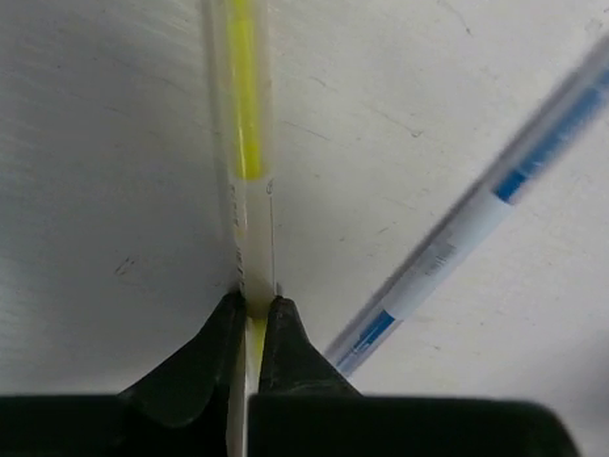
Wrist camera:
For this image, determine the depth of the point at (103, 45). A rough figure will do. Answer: 91 mm
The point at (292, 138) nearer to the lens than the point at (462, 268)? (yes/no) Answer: yes
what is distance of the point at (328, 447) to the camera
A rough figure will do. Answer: 35 mm
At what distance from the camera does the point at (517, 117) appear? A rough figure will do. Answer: 130 mm
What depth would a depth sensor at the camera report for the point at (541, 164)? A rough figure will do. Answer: 144 mm
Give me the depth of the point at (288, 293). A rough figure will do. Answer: 151 mm
